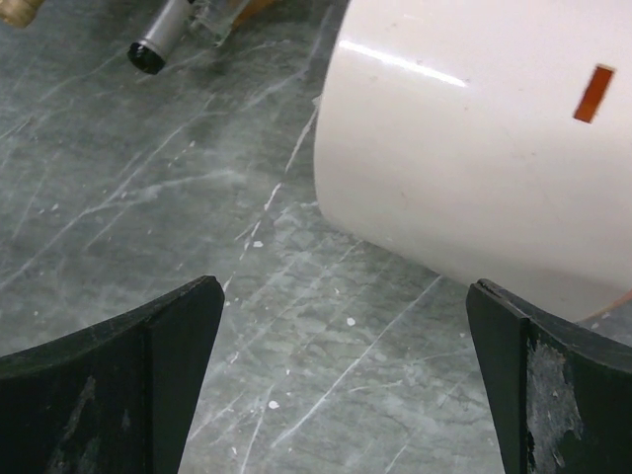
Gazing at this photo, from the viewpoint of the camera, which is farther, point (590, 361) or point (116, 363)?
point (116, 363)

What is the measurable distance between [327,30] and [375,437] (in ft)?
1.353

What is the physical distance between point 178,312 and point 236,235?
296 millimetres

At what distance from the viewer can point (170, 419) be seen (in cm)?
11.5

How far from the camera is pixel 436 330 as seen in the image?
367 mm

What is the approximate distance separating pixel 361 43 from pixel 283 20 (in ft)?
1.118

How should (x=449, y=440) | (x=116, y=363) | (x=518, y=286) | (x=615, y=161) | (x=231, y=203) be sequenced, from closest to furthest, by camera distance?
(x=116, y=363), (x=615, y=161), (x=518, y=286), (x=449, y=440), (x=231, y=203)

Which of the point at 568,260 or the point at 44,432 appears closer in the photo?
the point at 44,432

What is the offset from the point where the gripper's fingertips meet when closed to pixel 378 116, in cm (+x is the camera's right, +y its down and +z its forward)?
(1.8, -7.2, 4.0)

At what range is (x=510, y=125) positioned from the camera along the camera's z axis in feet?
0.550

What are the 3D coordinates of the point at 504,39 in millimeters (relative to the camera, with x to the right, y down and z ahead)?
(75, -80, 164)

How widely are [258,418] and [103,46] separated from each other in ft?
1.395

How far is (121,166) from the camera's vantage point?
447 millimetres

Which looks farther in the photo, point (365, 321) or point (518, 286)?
point (365, 321)

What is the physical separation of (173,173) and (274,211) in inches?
4.35

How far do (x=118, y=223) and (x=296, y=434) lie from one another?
0.842 ft

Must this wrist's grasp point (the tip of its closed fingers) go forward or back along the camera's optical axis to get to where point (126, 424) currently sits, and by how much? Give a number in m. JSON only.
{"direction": "back", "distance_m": 0.054}

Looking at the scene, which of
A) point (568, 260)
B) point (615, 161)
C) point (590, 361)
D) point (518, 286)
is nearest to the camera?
point (590, 361)

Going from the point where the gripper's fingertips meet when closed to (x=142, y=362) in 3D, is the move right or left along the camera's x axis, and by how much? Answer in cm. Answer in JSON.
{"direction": "left", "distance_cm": 4.9}

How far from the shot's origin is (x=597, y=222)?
16.6 cm

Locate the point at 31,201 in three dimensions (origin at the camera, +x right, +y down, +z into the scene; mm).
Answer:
(-277, -34, 446)

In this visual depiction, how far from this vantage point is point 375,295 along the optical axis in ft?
1.251

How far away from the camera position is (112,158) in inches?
17.76

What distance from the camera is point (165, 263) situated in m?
0.413

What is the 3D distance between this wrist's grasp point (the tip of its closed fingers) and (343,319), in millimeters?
237

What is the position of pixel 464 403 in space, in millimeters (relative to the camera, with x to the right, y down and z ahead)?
(125, 139, 348)

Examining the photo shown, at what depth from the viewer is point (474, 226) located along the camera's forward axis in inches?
7.84
